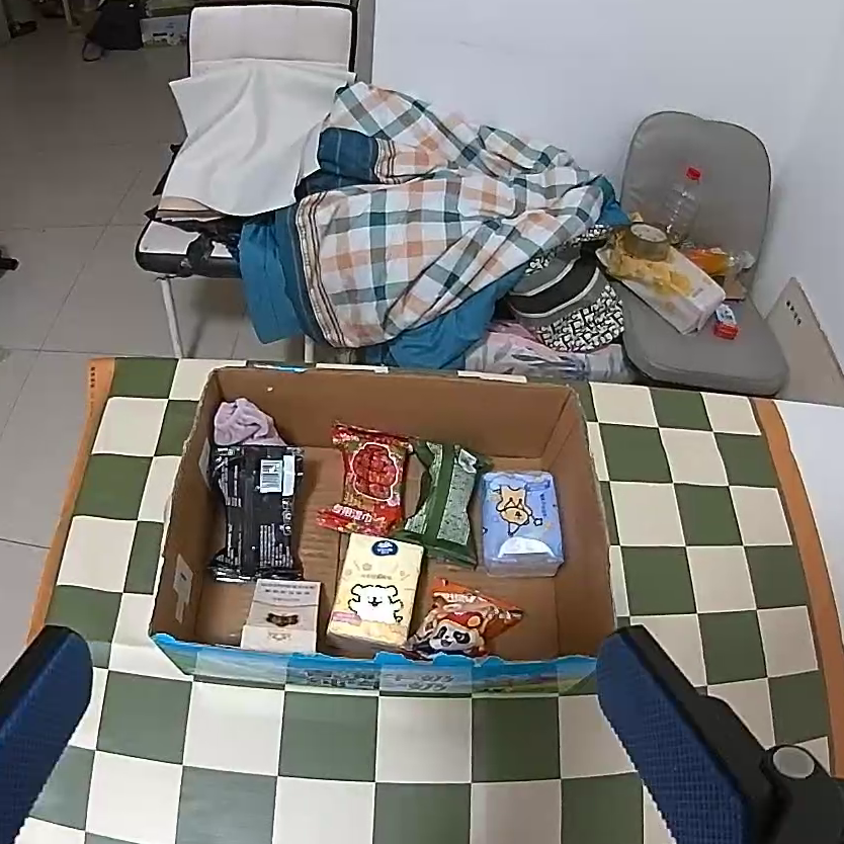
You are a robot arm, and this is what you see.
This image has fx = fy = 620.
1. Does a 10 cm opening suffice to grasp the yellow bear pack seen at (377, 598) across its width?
yes
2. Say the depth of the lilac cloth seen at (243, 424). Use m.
Depth: 0.527 m.
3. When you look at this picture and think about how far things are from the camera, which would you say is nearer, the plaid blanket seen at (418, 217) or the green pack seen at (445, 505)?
Pretty sure it's the green pack.
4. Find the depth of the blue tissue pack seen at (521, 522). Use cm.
The depth is 53.0 cm.
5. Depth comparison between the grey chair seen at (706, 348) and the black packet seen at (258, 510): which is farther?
The grey chair is the more distant one.
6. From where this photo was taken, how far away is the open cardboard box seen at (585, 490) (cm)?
48.5 cm.
